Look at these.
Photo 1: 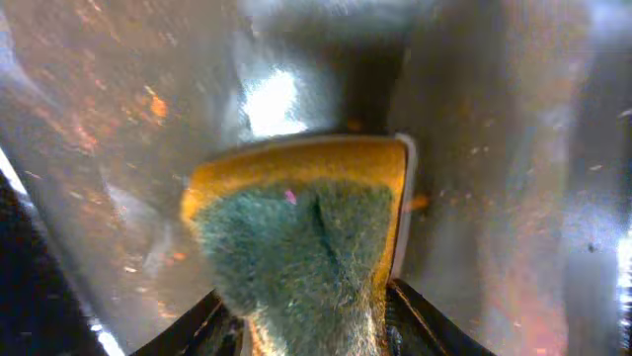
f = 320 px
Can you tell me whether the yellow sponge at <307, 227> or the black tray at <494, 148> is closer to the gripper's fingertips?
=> the yellow sponge
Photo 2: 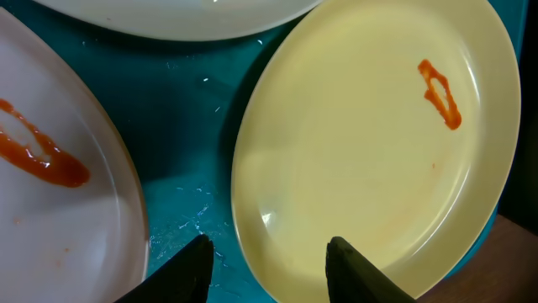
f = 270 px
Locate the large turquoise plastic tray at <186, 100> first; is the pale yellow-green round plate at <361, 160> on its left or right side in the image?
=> right
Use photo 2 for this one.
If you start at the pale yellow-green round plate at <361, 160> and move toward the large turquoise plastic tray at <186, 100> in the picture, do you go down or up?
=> up
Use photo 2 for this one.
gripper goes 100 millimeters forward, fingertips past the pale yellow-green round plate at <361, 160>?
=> yes
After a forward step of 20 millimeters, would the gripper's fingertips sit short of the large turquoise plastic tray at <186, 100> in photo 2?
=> yes
